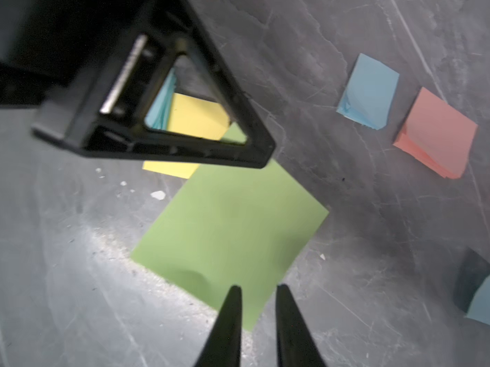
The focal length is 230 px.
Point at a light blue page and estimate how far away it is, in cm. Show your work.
Location: (367, 96)
Edge pixels: (348, 83), (391, 101)
Size in pixels = √((391 - 348)² + (101 - 83)²) = 47 px
Actual size ≈ 5.2 cm
Depth = focal length × actual size / size in pixels = 230 × 5.2 / 47 = 25.4 cm
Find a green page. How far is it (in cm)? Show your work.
Location: (231, 232)
Edge pixels: (178, 193), (289, 266)
Size in pixels = √((289 - 178)² + (266 - 193)²) = 133 px
Actual size ≈ 7.0 cm
Depth = focal length × actual size / size in pixels = 230 × 7.0 / 133 = 12.1 cm
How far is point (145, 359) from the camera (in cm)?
21.6
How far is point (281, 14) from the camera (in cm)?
26.4
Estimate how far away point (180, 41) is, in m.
0.09
